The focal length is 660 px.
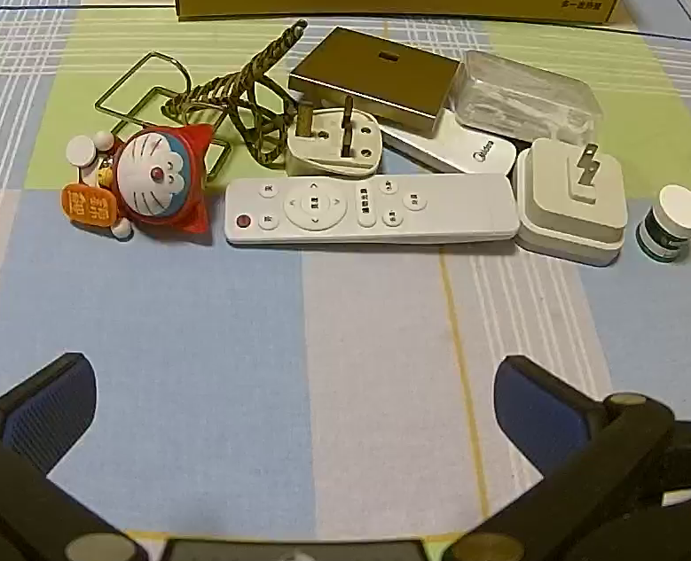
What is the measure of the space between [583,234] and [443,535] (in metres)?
0.169

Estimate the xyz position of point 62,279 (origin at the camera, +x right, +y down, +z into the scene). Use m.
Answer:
(-0.134, 0.002, 0.297)

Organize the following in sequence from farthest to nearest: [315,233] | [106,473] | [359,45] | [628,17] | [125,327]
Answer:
[628,17] → [359,45] → [315,233] → [125,327] → [106,473]

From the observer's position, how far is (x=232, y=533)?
9.80 inches

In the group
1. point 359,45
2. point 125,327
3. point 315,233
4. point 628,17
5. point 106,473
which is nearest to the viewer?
point 106,473

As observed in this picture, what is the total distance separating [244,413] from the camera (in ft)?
0.908

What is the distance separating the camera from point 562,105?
1.176ft

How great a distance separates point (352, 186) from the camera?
0.332 metres

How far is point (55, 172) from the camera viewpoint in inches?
12.97

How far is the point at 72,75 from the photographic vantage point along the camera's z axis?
14.69 inches

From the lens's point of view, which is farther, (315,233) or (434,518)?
(315,233)

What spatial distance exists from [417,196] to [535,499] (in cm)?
26.3

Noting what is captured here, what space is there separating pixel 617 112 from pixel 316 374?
284mm

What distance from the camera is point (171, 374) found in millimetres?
281

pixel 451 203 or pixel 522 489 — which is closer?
pixel 522 489

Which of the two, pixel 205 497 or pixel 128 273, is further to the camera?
pixel 128 273

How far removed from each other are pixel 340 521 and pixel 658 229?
8.99 inches

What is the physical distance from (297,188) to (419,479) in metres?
0.153

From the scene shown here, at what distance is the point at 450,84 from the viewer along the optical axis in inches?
14.95

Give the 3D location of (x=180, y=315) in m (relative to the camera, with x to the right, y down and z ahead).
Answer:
(-0.075, 0.017, 0.297)

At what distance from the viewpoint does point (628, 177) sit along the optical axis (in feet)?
1.267

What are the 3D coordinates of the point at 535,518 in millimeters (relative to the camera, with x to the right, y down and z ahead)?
(22, 28, 71)

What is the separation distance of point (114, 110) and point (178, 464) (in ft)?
0.698
